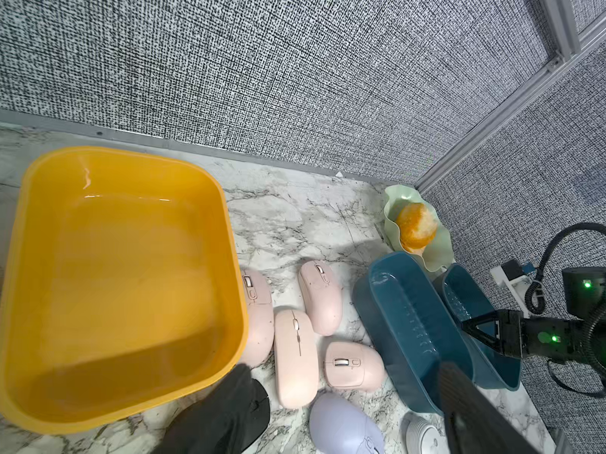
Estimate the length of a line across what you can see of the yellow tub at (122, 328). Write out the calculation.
True size ≈ 23.8 cm
Edge pixels: (107, 422), (150, 155)
Size in the image = √((150 − 107)² + (422 − 155)²) = 270 px
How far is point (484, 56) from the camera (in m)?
0.53
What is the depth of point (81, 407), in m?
0.21
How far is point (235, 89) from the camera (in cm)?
39.4
